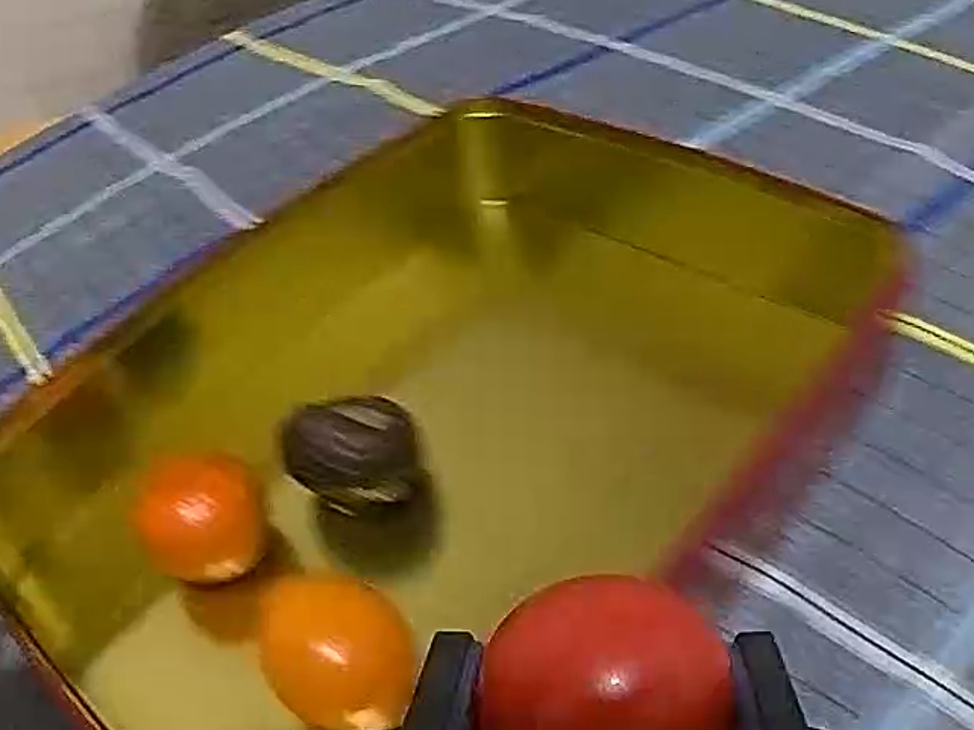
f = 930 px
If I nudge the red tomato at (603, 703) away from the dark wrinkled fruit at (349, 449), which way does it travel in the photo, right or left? Right
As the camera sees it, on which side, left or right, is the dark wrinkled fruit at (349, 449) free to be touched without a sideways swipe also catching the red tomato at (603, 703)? Left
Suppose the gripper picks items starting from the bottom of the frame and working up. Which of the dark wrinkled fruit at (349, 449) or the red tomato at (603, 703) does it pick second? The dark wrinkled fruit
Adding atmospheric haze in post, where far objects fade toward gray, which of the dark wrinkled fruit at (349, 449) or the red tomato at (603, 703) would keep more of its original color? The red tomato
